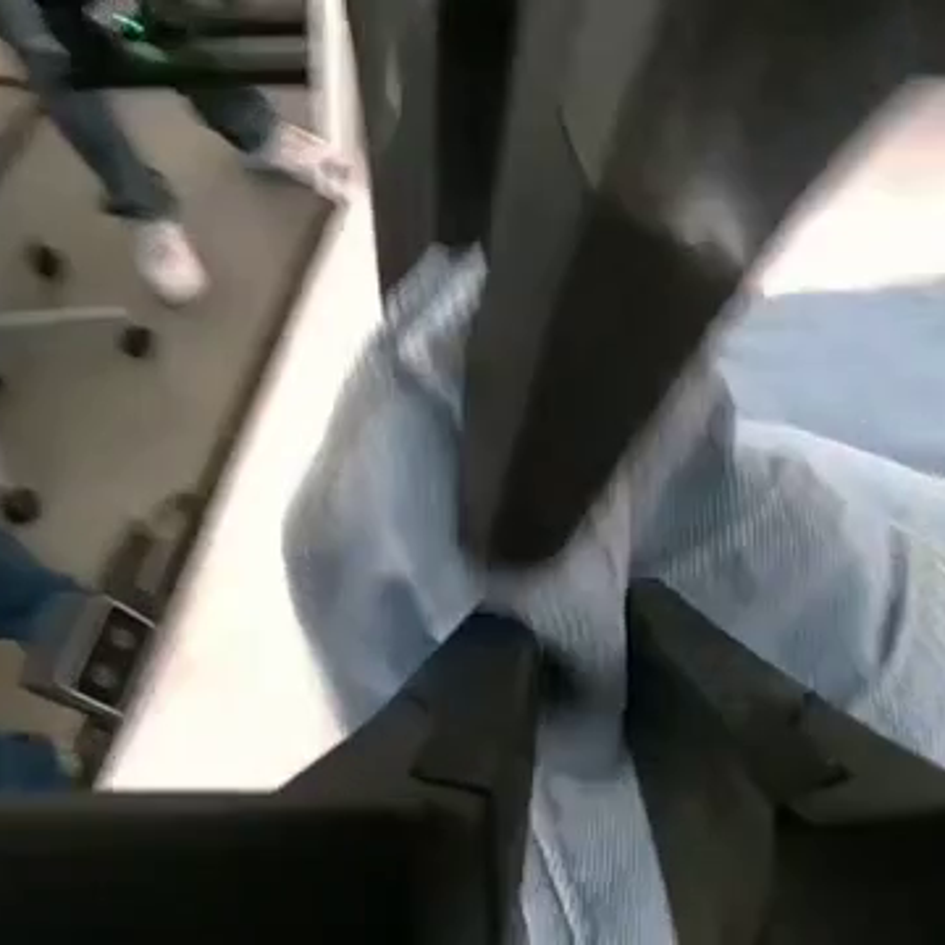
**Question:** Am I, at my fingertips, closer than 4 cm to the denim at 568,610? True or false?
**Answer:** true

